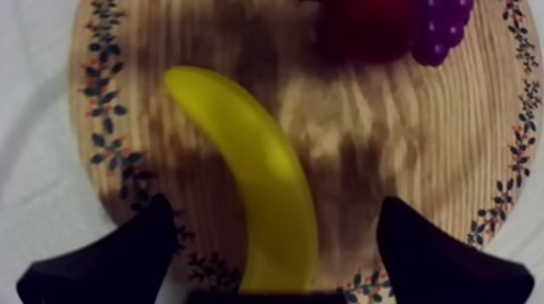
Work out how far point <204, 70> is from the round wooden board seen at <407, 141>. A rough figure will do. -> 12 cm
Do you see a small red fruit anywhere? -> Yes
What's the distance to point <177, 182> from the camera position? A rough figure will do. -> 17 cm
